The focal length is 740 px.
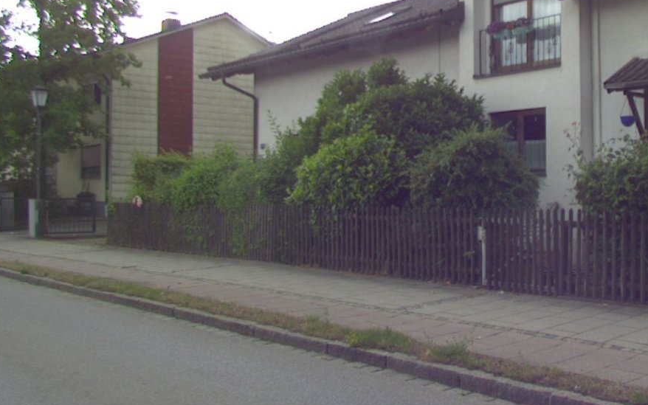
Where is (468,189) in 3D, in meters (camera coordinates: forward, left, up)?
(9.94, -1.98, 0.18)

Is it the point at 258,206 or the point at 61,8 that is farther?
the point at 61,8

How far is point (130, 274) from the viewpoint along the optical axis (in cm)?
1310

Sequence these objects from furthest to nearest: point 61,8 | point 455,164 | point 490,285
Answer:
point 61,8 > point 455,164 > point 490,285

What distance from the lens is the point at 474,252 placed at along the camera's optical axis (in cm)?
950

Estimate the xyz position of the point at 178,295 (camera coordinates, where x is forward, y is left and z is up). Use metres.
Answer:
(9.71, 1.75, -1.12)

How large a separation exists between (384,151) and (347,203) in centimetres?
98

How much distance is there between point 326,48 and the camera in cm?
1745

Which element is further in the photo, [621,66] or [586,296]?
[621,66]

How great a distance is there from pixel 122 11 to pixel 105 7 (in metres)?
0.60

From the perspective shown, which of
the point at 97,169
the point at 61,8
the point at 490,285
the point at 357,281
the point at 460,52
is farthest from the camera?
the point at 97,169

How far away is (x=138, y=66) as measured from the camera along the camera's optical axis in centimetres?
2763

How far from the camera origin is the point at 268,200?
1374 cm

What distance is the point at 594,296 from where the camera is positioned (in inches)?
371

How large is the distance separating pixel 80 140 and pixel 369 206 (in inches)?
958

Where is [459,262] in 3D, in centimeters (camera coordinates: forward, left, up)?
(988, -184, -79)

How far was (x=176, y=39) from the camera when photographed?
32.1m

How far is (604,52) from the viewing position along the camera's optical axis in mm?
12600

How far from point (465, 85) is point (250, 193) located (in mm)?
4836

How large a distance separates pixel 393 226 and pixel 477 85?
5.11 m

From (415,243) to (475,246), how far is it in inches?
59.3

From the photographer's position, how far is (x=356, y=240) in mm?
11428

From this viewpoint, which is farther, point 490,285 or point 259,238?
point 259,238
